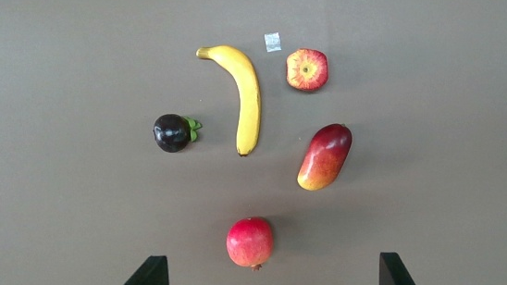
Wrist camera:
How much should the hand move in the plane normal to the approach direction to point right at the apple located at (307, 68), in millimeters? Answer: right by 23 mm and up by 118 mm
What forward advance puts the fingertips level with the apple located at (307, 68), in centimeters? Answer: about 39.6 cm
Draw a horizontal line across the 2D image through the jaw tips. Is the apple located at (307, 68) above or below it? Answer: above
